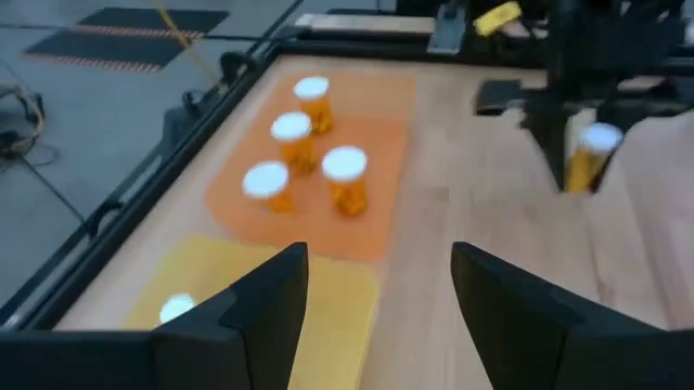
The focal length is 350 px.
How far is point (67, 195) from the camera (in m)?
1.706
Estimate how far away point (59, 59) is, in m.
2.721
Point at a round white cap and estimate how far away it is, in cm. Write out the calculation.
Position in the image: (345, 158)
Endpoints: (322, 164), (365, 164)
Apparent size = 365 - 322 = 43 px
Physical size ≈ 4.4 cm
Distance from the camera = focal length × physical size / apparent size = 350 × 4.4 / 43 = 35.8 cm
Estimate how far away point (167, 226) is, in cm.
40.8
